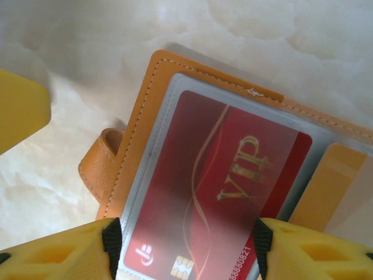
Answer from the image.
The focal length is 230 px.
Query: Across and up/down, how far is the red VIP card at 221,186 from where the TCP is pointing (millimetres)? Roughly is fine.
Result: Right by 14mm, then up by 15mm.
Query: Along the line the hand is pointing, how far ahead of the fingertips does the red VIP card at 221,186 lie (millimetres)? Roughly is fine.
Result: 8mm.
